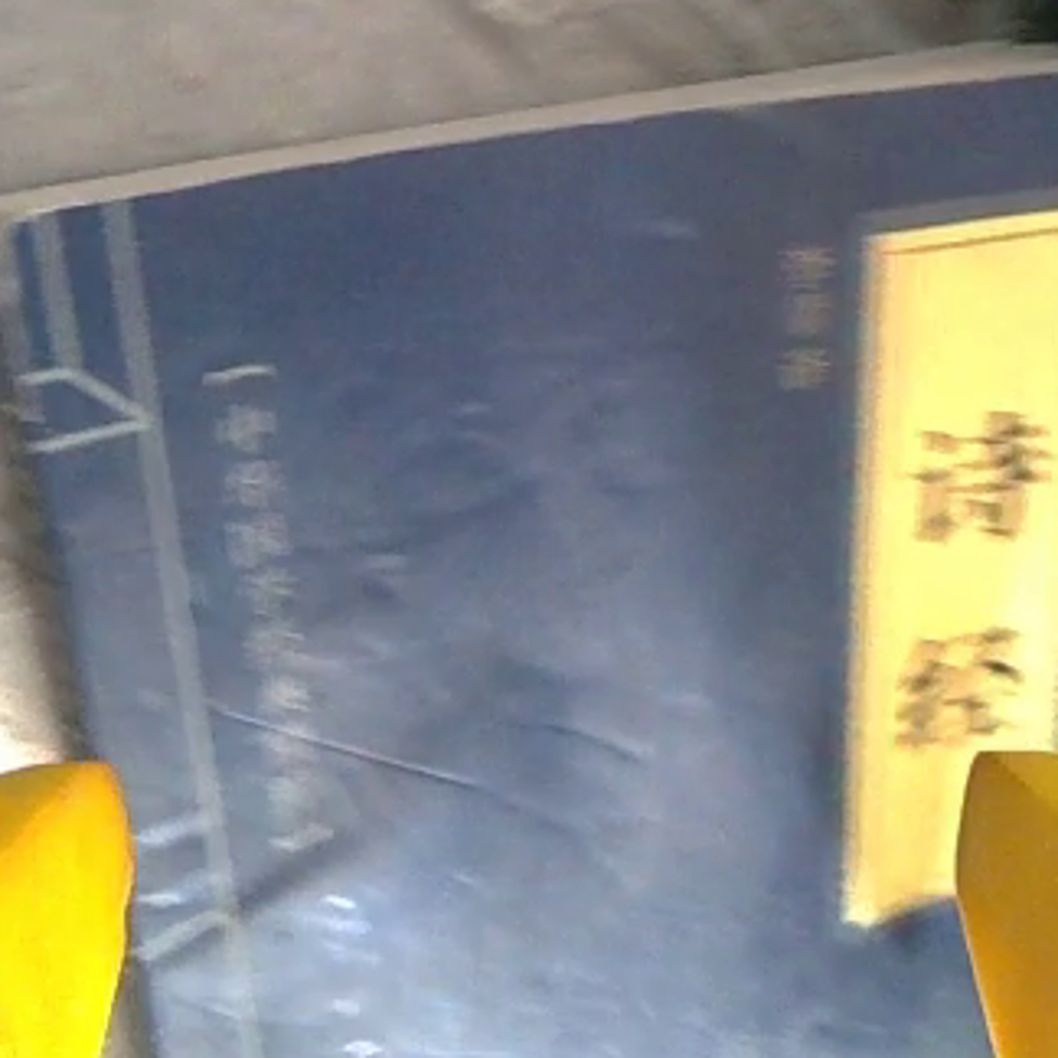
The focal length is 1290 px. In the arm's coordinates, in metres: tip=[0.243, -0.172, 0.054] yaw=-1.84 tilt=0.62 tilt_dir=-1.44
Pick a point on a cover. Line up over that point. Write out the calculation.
Cover: at (602, 576)
Where the gripper would land: (348, 664)
Gap right in the picture ≈ 0.027 m
Gap up in the picture ≈ 0.003 m
Picture right, in the arm's axes = (cos(yaw), sin(yaw)) = (cos(-1.84), sin(-1.84)) = (-0.266, -0.964)
Picture up, in the arm's axes = (-sin(yaw), cos(yaw)) = (0.964, -0.266)
Move = gap right × picture right + gap up × picture up = 0.027 × (-0.266, -0.964) + 0.003 × (0.964, -0.266) = (-0.004, -0.027) m
Target = tip + move = (0.243, -0.172) + (-0.004, -0.027) = (0.239, -0.199) m
Length of the move = √((-0.004)² + (-0.027)²) = 0.027 m
Already lined up (within 0.02 m)? 0.027 ≥ 0.02, so no
